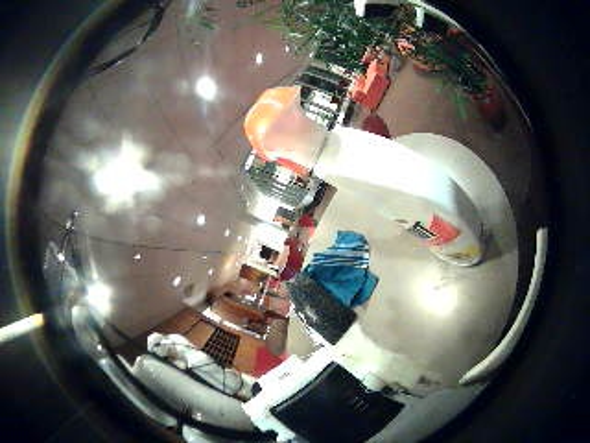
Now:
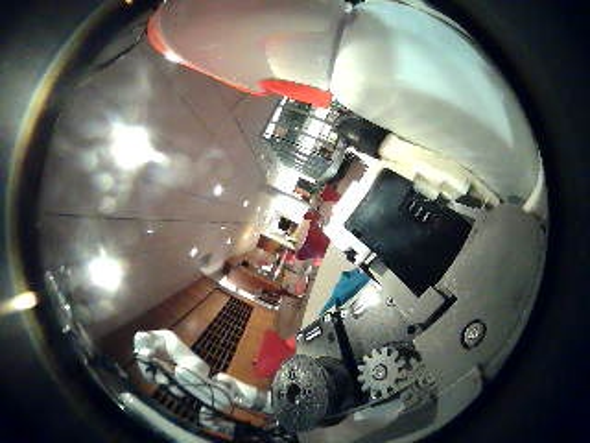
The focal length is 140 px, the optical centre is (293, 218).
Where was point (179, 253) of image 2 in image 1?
[164, 283]
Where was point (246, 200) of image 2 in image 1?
[227, 229]
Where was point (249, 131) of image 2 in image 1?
[231, 163]
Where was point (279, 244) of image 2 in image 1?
[261, 273]
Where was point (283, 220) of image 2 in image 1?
[264, 249]
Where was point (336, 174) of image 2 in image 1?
[312, 201]
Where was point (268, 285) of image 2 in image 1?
[253, 314]
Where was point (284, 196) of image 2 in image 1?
[265, 225]
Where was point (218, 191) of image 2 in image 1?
[201, 220]
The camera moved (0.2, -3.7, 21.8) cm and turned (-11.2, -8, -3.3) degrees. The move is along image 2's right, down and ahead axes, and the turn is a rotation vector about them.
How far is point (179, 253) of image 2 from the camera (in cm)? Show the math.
Same point in image 1: (164, 283)
Lens distortion: too large to triangulate
Estimated depth ~ 256.5 cm
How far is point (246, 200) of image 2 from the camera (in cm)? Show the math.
Same point in image 1: (227, 229)
Lens distortion: small
With the camera's turn undone = (227, 229) rotated by (11.2, 8, 3.3) degrees = (250, 199)
Parallax in x = 250 - 246 = 4 px, too small to triangulate
Estimated depth ~ 446.6 cm
